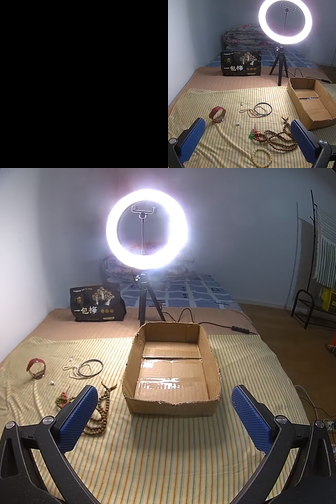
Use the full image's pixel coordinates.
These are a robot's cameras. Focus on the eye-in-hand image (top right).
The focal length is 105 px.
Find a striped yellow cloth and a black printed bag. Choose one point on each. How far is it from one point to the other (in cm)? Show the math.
Striped yellow cloth: pixel (219, 152), depth ~ 25.6 cm
Black printed bag: pixel (241, 63), depth ~ 58.7 cm
Gap in the image plane ~ 33.5 cm
Depth gap = 58.7 - 25.6 = 33.1 cm
Distance = sqrt(gap in the image plane**2 + depth gap**2) = sqrt(33.5**2 + 33.1**2) = 47.1 cm
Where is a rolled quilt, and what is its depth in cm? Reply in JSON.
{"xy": [246, 37], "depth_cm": 114.7}
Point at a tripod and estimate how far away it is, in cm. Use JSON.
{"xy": [280, 63], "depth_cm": 51.2}
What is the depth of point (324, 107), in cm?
36.8
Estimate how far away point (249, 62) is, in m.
0.581
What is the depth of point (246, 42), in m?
1.183
